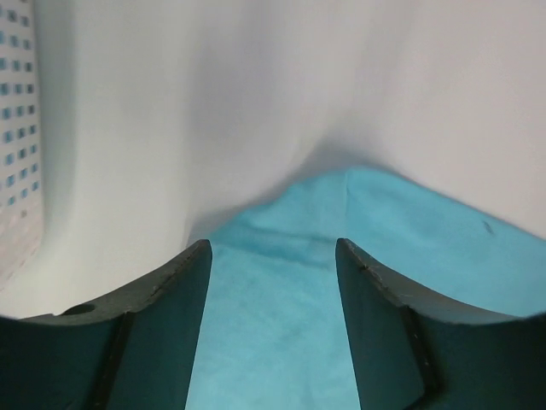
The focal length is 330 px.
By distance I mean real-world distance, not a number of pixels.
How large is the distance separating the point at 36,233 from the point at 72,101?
87 millimetres

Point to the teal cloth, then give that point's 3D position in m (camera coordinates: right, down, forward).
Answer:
(281, 325), at (0.004, 0.084, 0.237)

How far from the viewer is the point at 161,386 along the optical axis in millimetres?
88

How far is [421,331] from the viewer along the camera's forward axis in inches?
2.55

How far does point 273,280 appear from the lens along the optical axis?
0.748 ft

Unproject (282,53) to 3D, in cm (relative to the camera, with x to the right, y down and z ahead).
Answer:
(0.4, -8.8, 19.0)

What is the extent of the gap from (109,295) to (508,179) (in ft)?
0.740

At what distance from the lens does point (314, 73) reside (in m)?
0.192

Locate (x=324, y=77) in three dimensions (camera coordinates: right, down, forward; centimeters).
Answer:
(2.8, -7.5, 19.2)

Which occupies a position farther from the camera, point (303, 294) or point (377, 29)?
point (303, 294)

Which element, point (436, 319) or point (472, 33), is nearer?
point (436, 319)

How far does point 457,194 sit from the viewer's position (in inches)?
8.20

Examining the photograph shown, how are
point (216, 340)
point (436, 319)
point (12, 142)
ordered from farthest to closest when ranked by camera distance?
point (216, 340)
point (12, 142)
point (436, 319)

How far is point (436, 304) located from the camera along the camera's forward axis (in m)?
0.078

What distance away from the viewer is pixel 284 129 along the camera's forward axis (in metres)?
0.200

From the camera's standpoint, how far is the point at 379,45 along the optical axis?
0.188 m

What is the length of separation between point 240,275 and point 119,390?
0.160 metres

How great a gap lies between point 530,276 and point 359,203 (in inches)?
5.10
